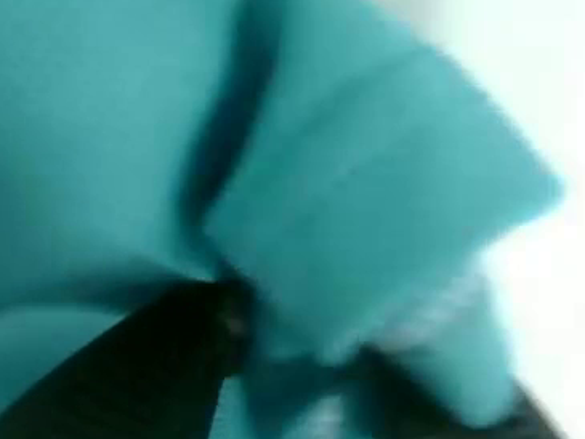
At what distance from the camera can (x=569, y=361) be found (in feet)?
0.485

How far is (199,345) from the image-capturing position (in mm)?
108

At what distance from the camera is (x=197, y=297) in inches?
4.71

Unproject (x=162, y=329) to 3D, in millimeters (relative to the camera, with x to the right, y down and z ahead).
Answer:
(-20, 17, 111)

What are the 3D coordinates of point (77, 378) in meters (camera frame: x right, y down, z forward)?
(-0.029, 0.021, 0.099)

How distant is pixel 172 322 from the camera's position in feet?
0.369

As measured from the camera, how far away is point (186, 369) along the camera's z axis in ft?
0.335

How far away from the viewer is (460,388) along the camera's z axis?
0.306 ft

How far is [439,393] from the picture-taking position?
0.094m

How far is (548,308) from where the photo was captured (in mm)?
139

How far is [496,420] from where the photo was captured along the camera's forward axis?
0.092 meters

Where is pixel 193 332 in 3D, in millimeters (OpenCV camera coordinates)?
(-15, 17, 111)
